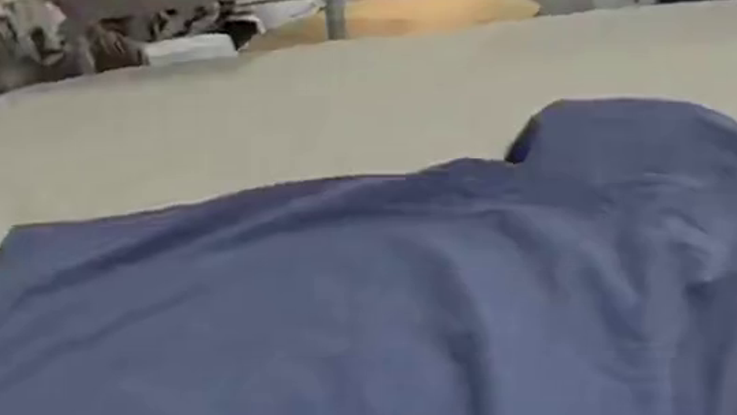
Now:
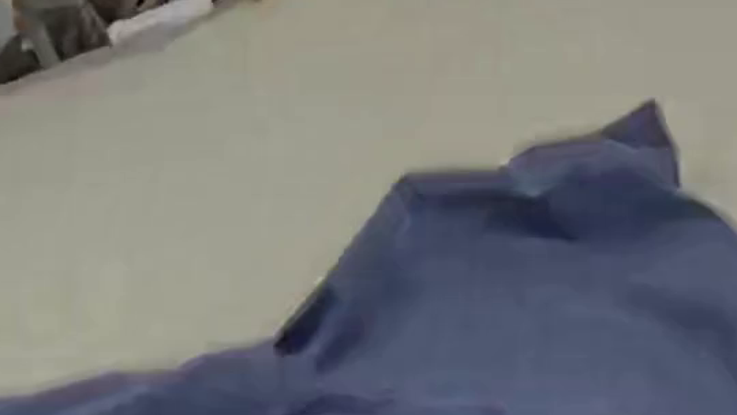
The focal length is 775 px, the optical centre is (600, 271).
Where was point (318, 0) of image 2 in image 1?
[369, 51]
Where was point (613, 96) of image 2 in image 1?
hidden
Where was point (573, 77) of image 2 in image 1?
hidden
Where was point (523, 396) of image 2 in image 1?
[616, 316]
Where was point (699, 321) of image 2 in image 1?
out of view
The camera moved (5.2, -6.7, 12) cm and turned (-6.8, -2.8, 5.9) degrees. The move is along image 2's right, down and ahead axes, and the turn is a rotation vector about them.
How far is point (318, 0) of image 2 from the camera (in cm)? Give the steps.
In image 1: (369, 51)
Lens distortion: too large to triangulate
Estimated depth: about 89.2 cm
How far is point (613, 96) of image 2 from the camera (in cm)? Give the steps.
In image 1: hidden, so can't triangulate
Estimated depth: about 44.8 cm
